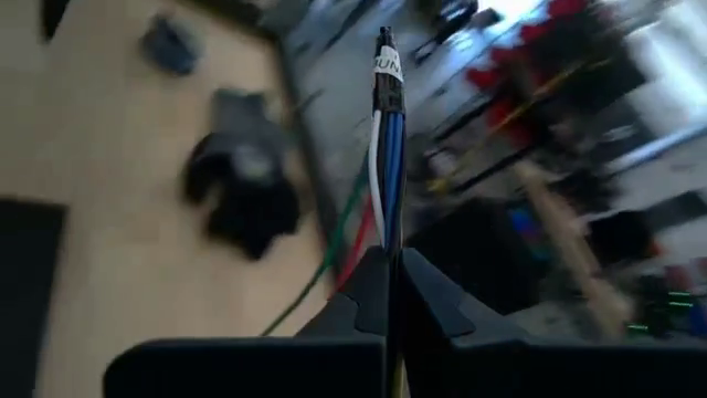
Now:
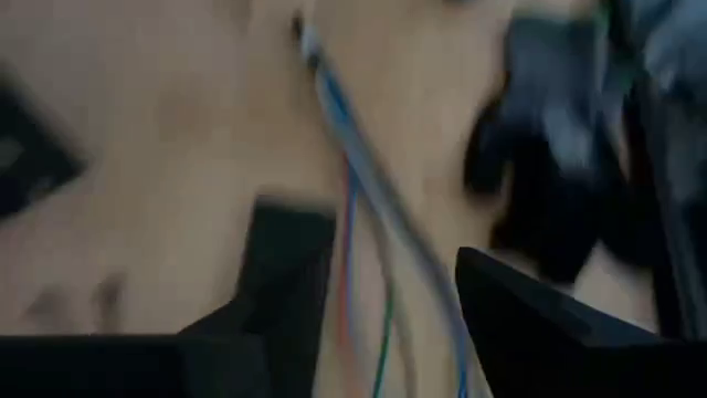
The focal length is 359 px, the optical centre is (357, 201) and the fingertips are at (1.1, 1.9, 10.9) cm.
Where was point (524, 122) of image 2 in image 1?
[223, 153]
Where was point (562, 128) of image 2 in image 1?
[248, 156]
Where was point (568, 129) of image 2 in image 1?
[252, 156]
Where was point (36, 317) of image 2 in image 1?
out of view
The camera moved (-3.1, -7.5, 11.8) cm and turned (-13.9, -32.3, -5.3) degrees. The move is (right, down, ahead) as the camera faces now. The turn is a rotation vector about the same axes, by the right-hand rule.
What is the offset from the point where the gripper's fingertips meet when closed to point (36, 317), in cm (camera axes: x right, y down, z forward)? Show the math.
In image 1: out of view, so can't triangulate
Depth by eye ~ 17.6 cm
Right of the camera ~ -16.0 cm
Down from the camera ~ 5.8 cm
Offset = (right, down, depth) - fingertips = (-16.0, 5.8, 17.6) - (1.1, 1.9, 10.9) = (-17.1, 3.9, 6.7) cm
If I closed now, would that point be between the fingertips? no
